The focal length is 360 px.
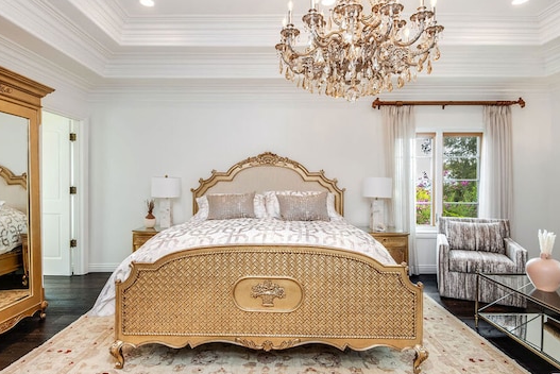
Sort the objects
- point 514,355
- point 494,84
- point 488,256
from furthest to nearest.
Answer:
point 494,84 > point 488,256 > point 514,355

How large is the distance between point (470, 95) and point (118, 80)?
4.53 meters

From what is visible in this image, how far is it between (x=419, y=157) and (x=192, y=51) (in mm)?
3262

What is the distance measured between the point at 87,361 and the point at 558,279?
3451 millimetres

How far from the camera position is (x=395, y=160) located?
4763 mm

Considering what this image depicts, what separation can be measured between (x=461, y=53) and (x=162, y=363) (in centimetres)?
442

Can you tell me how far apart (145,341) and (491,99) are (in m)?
4.97

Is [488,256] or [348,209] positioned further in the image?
[348,209]

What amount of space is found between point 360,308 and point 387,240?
2.05 m

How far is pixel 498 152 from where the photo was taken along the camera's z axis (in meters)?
4.78

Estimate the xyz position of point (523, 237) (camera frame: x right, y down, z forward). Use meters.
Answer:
(3.20, 0.66, 4.96)

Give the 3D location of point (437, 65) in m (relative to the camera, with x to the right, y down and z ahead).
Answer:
(1.85, -1.44, 4.35)

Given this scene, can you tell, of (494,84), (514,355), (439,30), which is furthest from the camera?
(494,84)

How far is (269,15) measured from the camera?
377 cm

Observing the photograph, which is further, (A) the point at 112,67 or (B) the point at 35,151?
(A) the point at 112,67

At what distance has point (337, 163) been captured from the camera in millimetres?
4854

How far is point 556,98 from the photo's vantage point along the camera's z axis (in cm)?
479

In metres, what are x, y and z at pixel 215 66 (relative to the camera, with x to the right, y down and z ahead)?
(-0.78, -1.45, 4.25)

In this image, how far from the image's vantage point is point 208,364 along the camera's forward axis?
239 cm

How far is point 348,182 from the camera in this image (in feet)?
16.0

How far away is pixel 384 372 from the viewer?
7.80 feet

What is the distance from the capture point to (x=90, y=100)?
4.67m
